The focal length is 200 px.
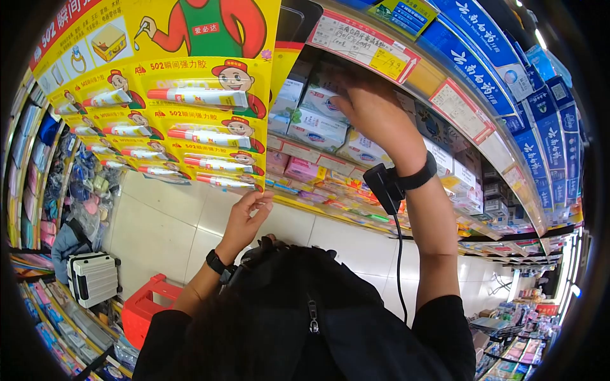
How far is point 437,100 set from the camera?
147 millimetres

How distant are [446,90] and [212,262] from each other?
0.43 metres

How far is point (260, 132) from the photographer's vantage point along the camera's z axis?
0.16m

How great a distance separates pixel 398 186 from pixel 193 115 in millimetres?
248

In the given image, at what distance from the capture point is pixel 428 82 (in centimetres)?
13.7

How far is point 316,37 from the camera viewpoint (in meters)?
0.13

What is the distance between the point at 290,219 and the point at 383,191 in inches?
40.20

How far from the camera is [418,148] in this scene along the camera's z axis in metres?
0.20

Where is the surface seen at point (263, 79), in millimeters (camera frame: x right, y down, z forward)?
(-23, -70, 112)

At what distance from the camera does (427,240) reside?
0.797 feet

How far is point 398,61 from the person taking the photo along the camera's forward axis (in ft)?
0.43

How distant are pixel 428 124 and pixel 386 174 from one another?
171mm

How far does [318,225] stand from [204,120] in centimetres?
123.1

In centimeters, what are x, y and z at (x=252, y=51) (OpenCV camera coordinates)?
(-2.7, -7.9, 9.1)

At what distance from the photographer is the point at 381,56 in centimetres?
13.2

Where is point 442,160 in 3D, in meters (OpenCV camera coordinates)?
(0.259, -0.048, 0.281)

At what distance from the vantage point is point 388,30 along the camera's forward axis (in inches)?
4.35

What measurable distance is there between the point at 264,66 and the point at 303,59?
21.4cm
